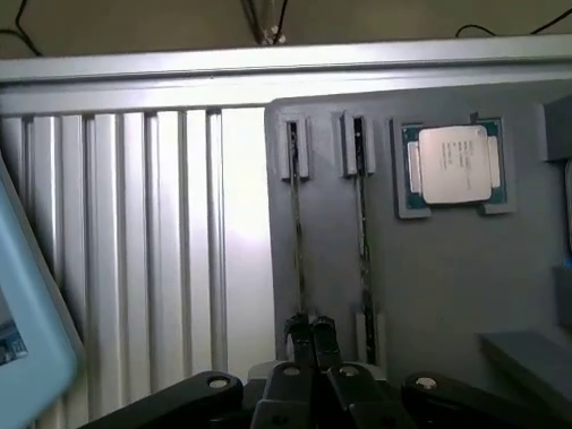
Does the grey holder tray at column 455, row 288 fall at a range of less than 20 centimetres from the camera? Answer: No.
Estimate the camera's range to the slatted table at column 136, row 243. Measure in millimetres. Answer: ~269 millimetres.
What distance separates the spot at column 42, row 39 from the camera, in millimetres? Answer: ~1116 millimetres.
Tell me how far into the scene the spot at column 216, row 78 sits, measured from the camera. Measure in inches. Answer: ~10.8 inches.
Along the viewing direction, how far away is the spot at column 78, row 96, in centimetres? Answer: ~26.9 centimetres.
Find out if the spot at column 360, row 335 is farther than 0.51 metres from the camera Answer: No.
